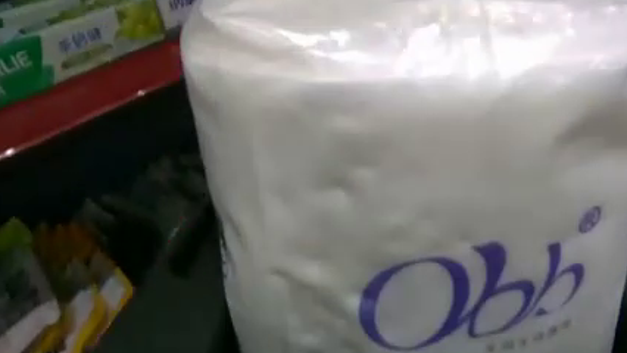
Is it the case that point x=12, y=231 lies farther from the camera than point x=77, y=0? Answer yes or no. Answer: yes
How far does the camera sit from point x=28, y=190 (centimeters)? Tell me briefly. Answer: Looking through the camera, point x=28, y=190 is about 85.4 centimetres away.
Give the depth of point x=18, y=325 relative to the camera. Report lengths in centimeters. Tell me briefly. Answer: From where the picture was taken, point x=18, y=325 is about 70.9 centimetres away.
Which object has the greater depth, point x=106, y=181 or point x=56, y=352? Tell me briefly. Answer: Of point x=106, y=181 and point x=56, y=352, the one farther from the camera is point x=106, y=181.
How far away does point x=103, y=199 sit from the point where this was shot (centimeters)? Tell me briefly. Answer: The z-distance from the camera to point x=103, y=199 is 87.8 centimetres.
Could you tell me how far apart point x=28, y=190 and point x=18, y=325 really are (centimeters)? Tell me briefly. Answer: The actual distance between point x=28, y=190 and point x=18, y=325 is close to 24.0 centimetres.
